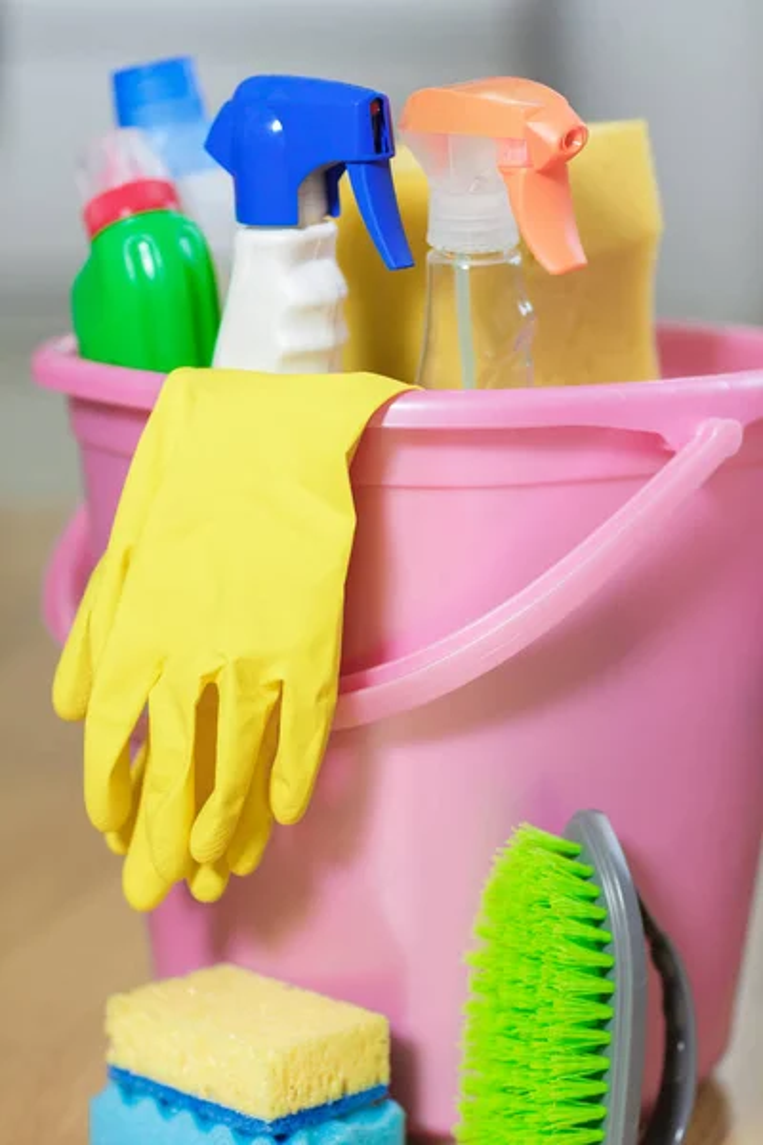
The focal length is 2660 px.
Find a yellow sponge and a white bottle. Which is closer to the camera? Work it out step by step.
Yellow sponge: at (563, 304), depth ≈ 124.9 cm
White bottle: at (296, 214), depth ≈ 113.2 cm
Depths: 113.2 < 124.9
Closer to the camera: white bottle
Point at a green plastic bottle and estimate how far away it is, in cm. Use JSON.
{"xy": [142, 266], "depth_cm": 118.6}
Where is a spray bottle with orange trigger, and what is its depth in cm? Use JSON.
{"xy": [489, 220], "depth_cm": 114.6}
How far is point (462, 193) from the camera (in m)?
1.15
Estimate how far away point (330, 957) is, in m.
1.18
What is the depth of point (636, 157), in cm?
126.8
